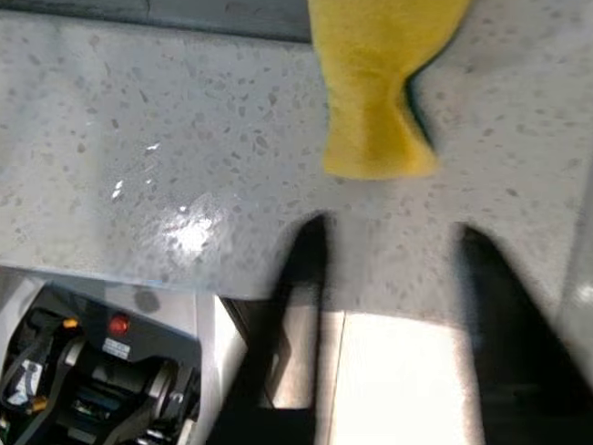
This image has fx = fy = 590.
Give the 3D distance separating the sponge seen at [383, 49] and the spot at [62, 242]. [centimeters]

15.3 centimetres

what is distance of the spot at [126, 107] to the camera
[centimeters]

Around 23.8 centimetres.

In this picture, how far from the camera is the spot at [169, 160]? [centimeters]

The depth is 24.0 centimetres.

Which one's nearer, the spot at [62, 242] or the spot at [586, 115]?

the spot at [586, 115]

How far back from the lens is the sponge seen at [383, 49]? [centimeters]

20.9 centimetres, roughly.

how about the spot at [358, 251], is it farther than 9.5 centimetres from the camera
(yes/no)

Yes.

